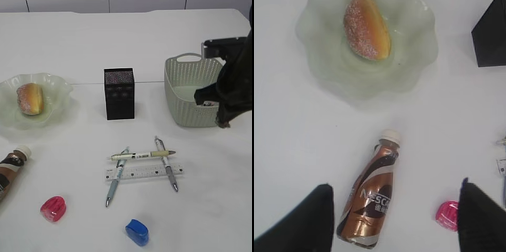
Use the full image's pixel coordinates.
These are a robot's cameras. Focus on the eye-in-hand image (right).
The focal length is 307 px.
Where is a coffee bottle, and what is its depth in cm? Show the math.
Location: (372, 200)
Opposite edges: (353, 244), (393, 135)
Apparent span = sqrt((393 - 353)^2 + (244 - 135)^2) = 116 px
Real span ≈ 15.7 cm
Depth = focal length * real span / apparent span = 307 * 15.7 / 116 = 41.6 cm
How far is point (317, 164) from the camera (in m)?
0.468
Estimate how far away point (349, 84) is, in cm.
48.4
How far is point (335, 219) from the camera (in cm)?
45.1
